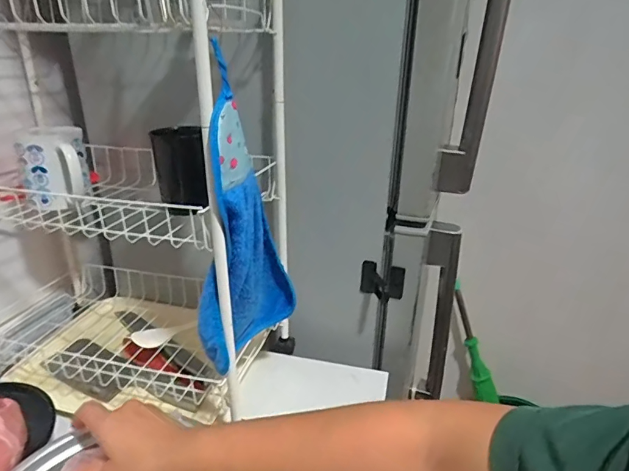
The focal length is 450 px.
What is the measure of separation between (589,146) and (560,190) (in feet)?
0.681

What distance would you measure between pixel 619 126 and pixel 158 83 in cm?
71.8

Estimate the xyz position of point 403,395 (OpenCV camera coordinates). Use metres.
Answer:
(0.164, 0.296, 0.838)

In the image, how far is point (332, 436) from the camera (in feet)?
1.127

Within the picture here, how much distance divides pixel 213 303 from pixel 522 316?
1163mm

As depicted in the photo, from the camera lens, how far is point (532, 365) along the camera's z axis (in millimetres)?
1487

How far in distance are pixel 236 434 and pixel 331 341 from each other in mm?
410

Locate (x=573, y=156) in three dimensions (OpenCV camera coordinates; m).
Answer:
(0.482, -0.148, 0.844)

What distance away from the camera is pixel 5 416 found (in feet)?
1.612

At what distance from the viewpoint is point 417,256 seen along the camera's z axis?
659mm

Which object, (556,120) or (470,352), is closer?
(556,120)

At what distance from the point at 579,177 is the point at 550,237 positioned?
0.250 meters

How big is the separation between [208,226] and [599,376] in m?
1.509

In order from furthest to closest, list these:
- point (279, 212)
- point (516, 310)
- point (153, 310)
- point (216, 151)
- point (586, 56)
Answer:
point (516, 310)
point (153, 310)
point (279, 212)
point (586, 56)
point (216, 151)

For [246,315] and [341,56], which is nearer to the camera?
[246,315]

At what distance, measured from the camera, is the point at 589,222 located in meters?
1.051

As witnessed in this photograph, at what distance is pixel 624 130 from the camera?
29.50 inches

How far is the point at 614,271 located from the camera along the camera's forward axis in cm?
118.1

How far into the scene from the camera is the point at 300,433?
0.359 metres

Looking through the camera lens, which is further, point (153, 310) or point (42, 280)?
point (153, 310)

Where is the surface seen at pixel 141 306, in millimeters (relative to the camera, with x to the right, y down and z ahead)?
(-318, 130, 832)

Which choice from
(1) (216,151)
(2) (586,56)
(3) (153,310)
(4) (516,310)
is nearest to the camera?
(1) (216,151)

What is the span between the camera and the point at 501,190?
1042mm
